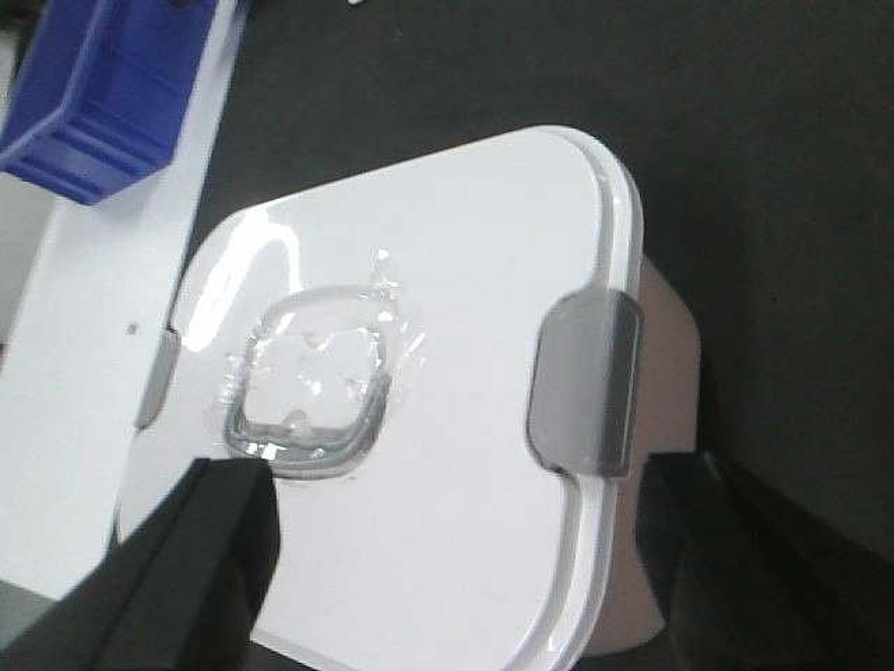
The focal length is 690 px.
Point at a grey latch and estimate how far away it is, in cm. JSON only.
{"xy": [588, 350], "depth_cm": 25.2}
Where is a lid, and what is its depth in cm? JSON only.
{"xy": [449, 548], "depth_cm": 26.2}
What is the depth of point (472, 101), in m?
0.58
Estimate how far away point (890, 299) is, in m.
0.34
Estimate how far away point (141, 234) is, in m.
0.90
